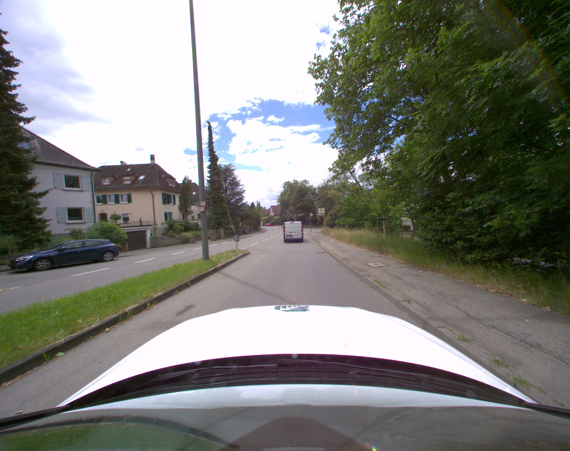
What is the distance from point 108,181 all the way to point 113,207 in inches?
158

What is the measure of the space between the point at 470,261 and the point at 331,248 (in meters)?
7.23

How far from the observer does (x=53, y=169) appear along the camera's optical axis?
17.5 m

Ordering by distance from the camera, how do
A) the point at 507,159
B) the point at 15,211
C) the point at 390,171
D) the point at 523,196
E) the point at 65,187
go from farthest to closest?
the point at 65,187 > the point at 15,211 > the point at 390,171 > the point at 507,159 > the point at 523,196

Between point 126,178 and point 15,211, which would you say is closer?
point 15,211

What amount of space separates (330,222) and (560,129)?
2566cm

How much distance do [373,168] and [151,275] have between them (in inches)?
368

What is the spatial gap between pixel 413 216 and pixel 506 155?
9.33 ft

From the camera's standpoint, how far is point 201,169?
8.52 meters

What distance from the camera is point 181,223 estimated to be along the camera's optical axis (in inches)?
1191

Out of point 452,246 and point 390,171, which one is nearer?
point 452,246

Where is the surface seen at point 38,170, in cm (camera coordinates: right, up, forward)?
(-1969, 419, 1677)

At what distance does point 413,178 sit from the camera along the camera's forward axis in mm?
6468

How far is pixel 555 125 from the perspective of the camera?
2781 mm

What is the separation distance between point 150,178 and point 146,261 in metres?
25.2

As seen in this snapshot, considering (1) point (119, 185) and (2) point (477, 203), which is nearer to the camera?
(2) point (477, 203)

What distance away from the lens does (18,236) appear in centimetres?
1347

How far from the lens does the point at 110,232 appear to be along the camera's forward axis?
55.0ft

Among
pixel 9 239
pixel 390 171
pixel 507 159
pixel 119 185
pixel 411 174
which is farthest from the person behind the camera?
pixel 119 185

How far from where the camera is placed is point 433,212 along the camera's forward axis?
721cm

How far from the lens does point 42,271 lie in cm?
1051

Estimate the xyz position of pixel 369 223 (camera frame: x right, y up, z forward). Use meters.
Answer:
(6.85, 0.08, 18.20)

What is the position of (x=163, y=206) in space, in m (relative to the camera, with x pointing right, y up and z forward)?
(-18.59, 2.58, 31.47)
